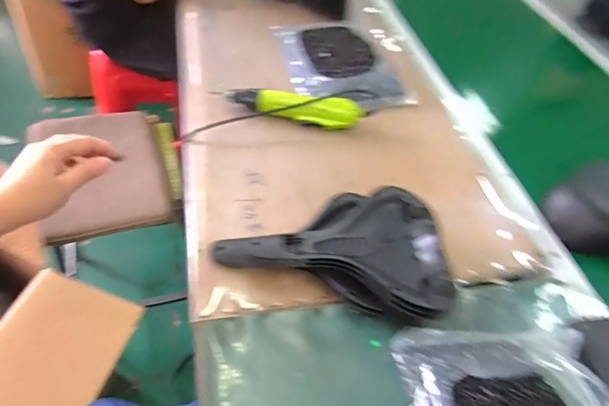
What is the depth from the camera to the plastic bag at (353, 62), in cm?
81.7
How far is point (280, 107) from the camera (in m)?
0.684
